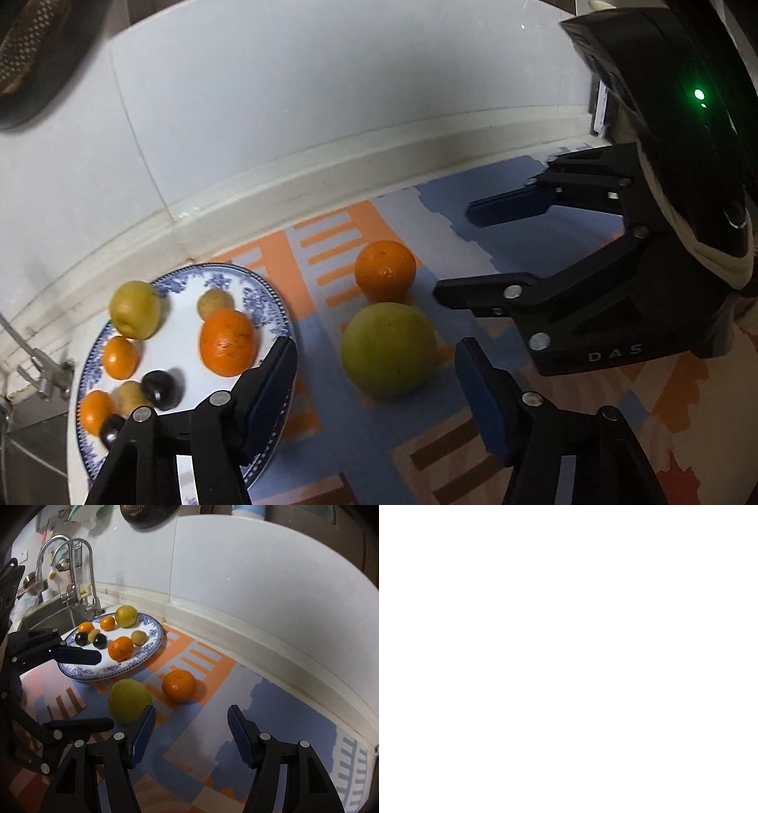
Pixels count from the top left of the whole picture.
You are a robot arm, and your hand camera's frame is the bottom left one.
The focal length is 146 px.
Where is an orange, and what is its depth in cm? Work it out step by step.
Location: (179, 686)
Edge pixels: (164, 678), (195, 693)
Span in the image = √((195 − 164)² + (693 − 678)²) = 34 px
True span ≈ 4.0 cm
Depth = focal length × true span / span in the image = 146 × 4.0 / 34 = 17.2 cm
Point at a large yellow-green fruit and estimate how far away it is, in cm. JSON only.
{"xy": [130, 700], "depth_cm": 12.5}
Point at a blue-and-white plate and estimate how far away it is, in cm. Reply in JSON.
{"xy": [153, 630], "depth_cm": 26.4}
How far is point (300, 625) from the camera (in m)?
0.17
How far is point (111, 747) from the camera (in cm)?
6.1
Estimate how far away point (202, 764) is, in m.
0.12
